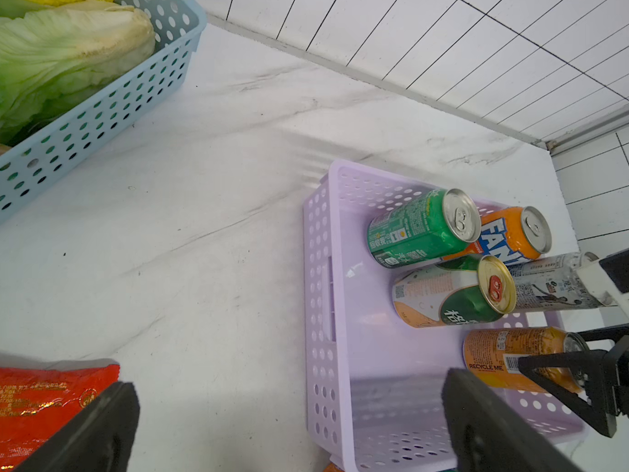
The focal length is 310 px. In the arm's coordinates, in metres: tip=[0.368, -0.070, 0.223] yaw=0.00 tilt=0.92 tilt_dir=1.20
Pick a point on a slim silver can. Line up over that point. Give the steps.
Slim silver can: pixel (545, 286)
Where the gripper would land: (171, 360)
Error right in the image: about 0.371 m
Error up in the image: about 0.067 m
Image right, in the arm's axes = (cos(yaw), sin(yaw)) = (cos(0.00), sin(0.00)) = (1.000, 0.000)
Image up, in the arm's axes = (-sin(yaw), cos(yaw)) = (0.000, 1.000)
Move = error right * image right + error up * image up = 0.371 * (1.000, 0.000) + 0.067 * (0.000, 1.000) = (0.371, 0.067) m
New position = tip + move = (0.368, -0.070) + (0.371, 0.067) = (0.739, -0.003) m
Length of the move = sqrt(0.371^2 + 0.067^2) = 0.377 m
Lined up before moving (within 0.02 m)? 0.377 >= 0.02, so no
